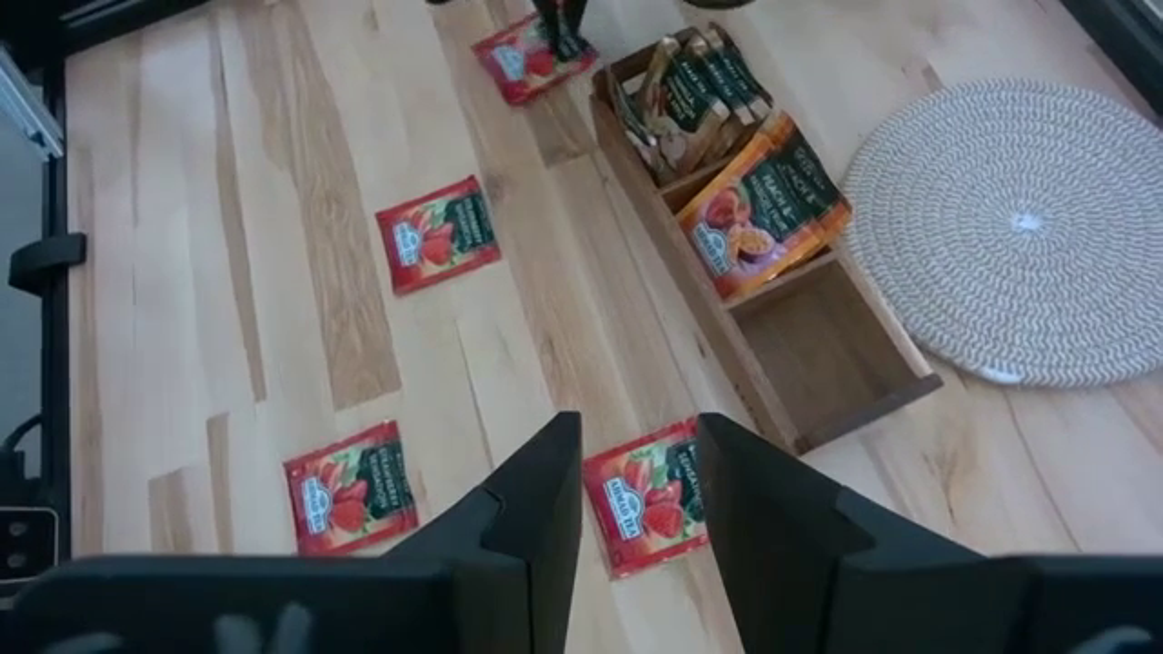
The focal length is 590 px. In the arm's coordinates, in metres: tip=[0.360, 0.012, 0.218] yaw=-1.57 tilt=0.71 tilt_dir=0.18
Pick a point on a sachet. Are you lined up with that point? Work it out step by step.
Sachet: pixel (649, 518)
Spot straight below the gripper: (662, 504)
Gap right in the picture: about -0.007 m
Gap up in the picture: about -0.008 m
Picture right, in the arm's axes = (cos(yaw), sin(yaw)) = (cos(-1.57), sin(-1.57)) = (0.001, -1.000)
Picture up, in the arm's axes = (-sin(yaw), cos(yaw)) = (1.000, 0.001)
Move = gap right * picture right + gap up * picture up = -0.007 * (0.001, -1.000) + (-0.008) * (1.000, 0.001) = (-0.008, 0.007) m
Target = tip + move = (0.360, 0.012) + (-0.008, 0.007) = (0.352, 0.019) m
Distance to move = sqrt((-0.008)^2 + 0.007^2) = 0.011 m
Lined up (within 0.02 m)? 0.011 < 0.02, so yes
